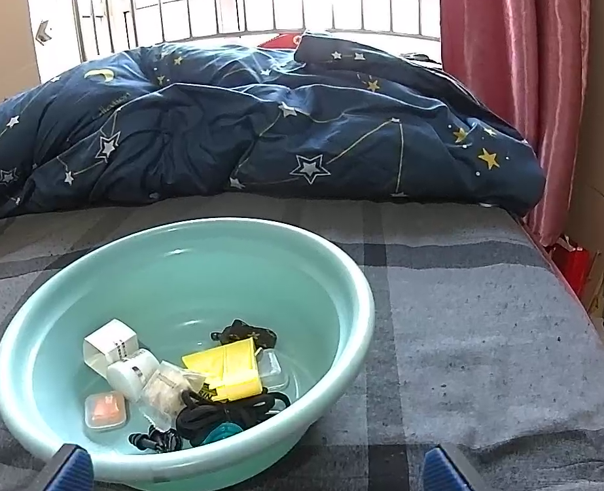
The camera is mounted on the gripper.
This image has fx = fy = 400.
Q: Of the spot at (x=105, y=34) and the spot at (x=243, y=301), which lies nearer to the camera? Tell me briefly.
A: Closer: the spot at (x=243, y=301)
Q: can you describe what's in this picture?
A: a light green basin holding assorted small items sits on a grey blanket on a bed, with a bunched-up dark blue star-patterned quilt behind it and a pink curtain to the right.
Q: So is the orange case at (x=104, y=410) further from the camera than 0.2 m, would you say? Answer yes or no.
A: Yes.
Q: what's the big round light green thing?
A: it's a plastic basin with some small items inside.
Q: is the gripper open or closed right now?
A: it's open
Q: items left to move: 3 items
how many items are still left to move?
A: 3 items
